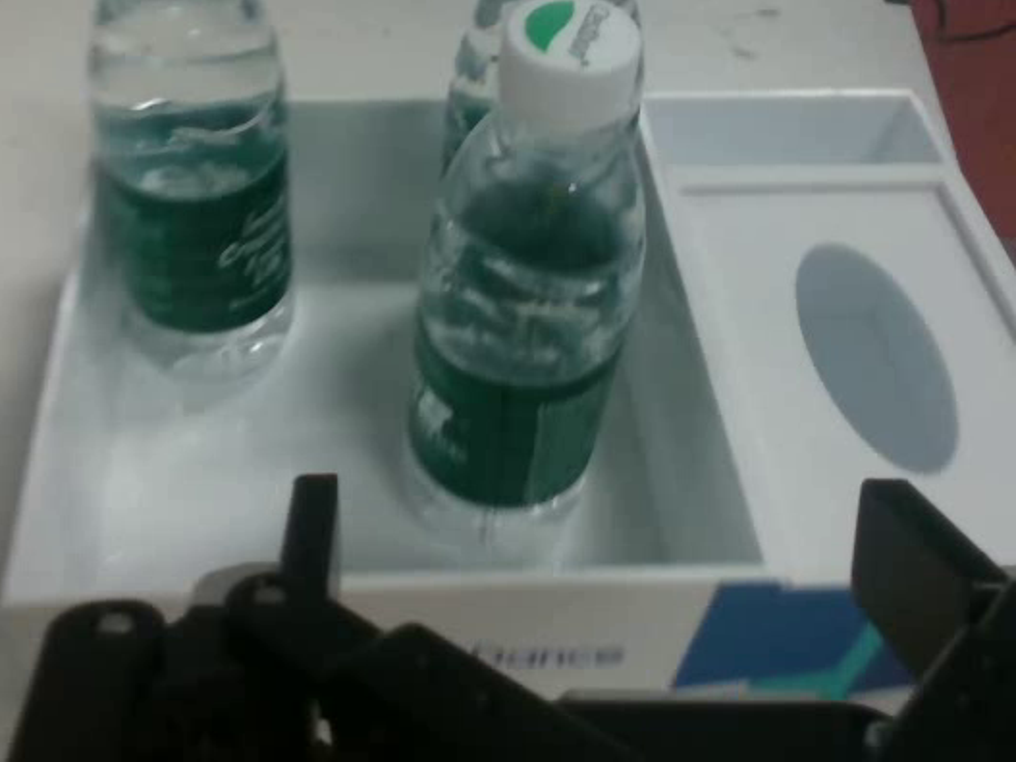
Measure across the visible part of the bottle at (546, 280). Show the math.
True span ≈ 5.7 cm
Edge pixels: (427, 252), (635, 301)
Span in pixels = √((635 - 427)² + (301 - 252)²) = 214 px
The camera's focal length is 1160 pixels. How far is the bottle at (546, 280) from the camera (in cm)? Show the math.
Distance from the camera = focal length × true span / span in pixels = 1160 × 5.7 / 214 = 30.9 cm
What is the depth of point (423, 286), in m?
0.33
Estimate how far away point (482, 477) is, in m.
0.35
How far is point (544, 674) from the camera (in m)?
0.33
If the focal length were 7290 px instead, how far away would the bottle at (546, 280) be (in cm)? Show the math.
Distance from the camera = focal length × true span / span in pixels = 7290 × 5.7 / 214 = 194.2 cm
